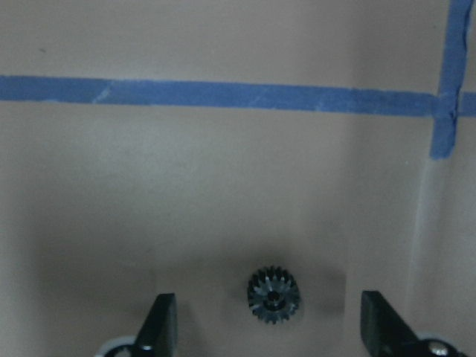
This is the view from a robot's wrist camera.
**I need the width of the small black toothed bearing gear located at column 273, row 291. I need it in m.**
Around 0.022 meters across.

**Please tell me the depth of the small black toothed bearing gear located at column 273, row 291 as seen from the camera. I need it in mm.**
I'd say 153 millimeters.

